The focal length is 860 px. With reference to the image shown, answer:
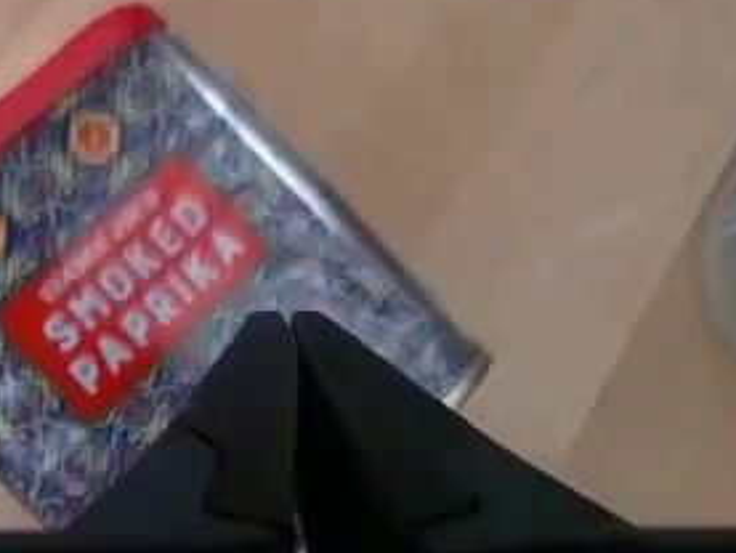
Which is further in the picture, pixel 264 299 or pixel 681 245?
pixel 681 245

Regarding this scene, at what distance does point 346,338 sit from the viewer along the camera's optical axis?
98 millimetres

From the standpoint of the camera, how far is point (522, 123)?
0.20 metres

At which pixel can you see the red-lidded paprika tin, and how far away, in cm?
[139, 272], 12.3 cm

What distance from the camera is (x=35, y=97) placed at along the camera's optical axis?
0.396 feet

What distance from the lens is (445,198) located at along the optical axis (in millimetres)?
186

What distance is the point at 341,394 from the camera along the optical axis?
0.08 m

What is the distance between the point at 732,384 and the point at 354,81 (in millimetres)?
102

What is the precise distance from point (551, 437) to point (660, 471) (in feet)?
0.08

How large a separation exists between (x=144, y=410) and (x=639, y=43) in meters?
0.15

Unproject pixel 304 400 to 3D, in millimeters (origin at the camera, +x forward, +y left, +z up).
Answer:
(87, 7, -12)

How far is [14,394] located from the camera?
114 millimetres

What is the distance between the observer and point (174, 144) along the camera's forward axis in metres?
0.13

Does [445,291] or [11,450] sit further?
[445,291]

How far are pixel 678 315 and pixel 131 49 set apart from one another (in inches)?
5.15

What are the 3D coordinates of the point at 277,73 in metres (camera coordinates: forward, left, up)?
(0.178, 0.019, 0.043)

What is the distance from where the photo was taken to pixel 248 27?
0.18 meters

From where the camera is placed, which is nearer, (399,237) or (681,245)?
(399,237)
